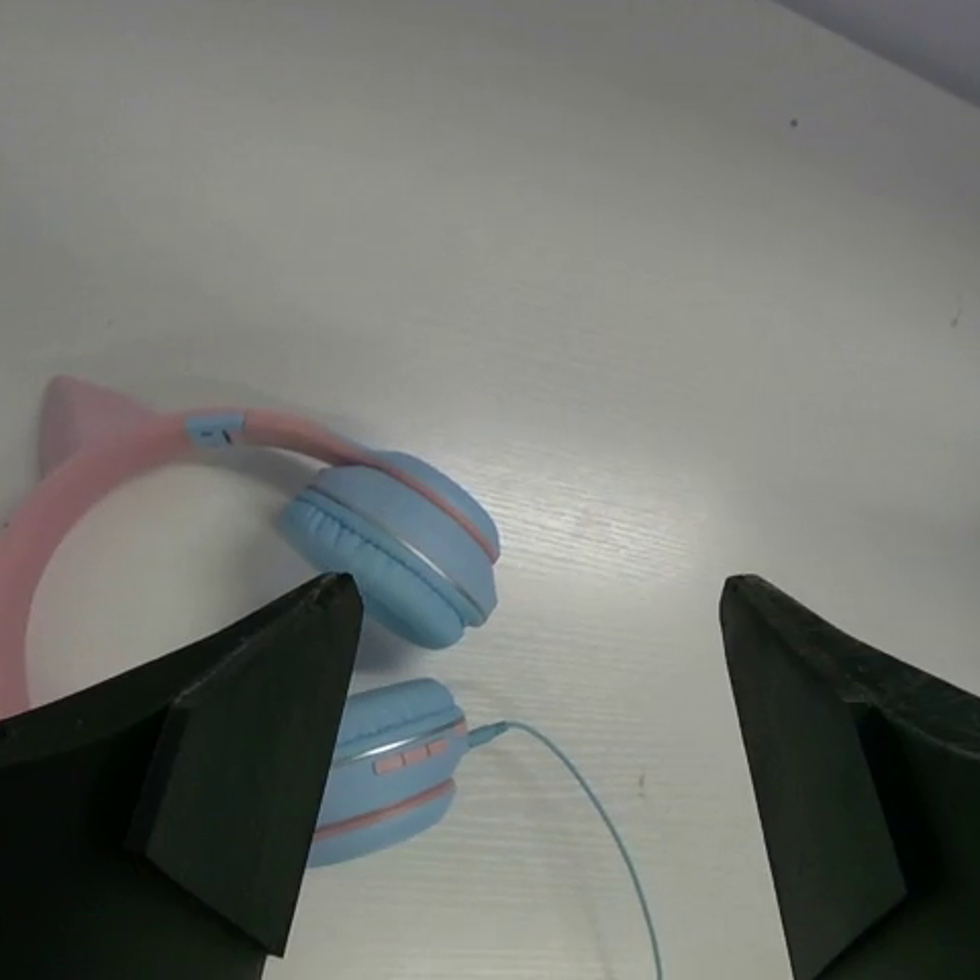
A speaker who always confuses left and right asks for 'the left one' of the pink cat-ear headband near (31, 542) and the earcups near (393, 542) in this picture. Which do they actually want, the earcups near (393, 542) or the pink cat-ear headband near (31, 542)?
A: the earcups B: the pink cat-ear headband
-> A
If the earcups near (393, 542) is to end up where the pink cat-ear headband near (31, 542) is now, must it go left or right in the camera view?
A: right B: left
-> B
